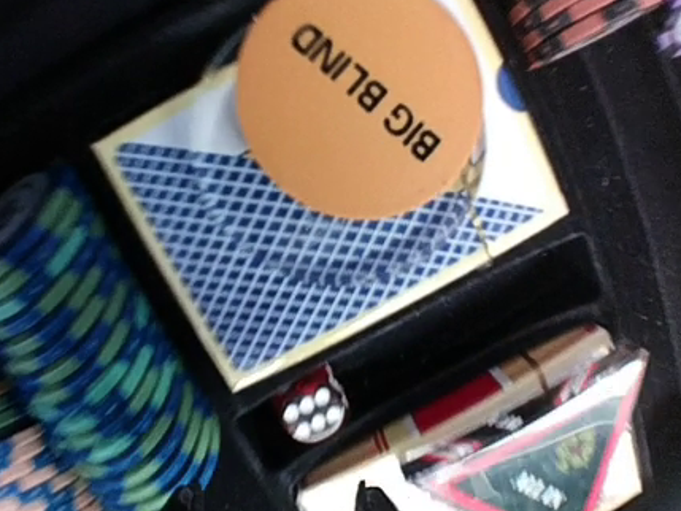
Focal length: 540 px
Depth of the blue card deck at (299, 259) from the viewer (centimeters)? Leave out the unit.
11.3

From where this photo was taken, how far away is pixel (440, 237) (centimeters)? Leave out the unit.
11.7

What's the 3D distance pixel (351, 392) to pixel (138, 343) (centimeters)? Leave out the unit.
5.4

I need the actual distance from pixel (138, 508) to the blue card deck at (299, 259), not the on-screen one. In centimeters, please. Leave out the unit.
6.9

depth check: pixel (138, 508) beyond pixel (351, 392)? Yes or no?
No.

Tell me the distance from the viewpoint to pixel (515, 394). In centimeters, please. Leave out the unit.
13.0

